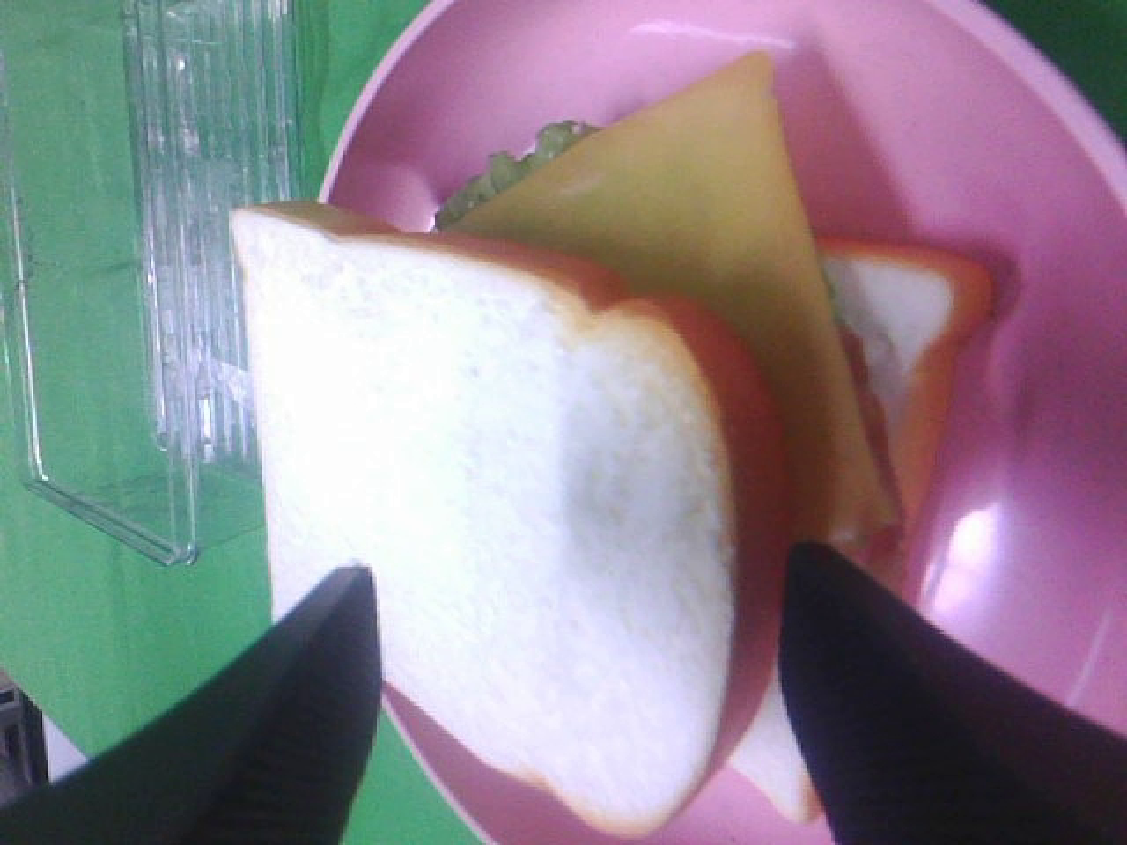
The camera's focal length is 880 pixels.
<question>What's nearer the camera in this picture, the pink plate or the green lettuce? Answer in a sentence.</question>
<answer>In this photo, of the pink plate and the green lettuce, the one closer to the camera is the pink plate.</answer>
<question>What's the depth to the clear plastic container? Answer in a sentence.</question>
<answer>The range from the camera to the clear plastic container is 36.3 centimeters.</answer>
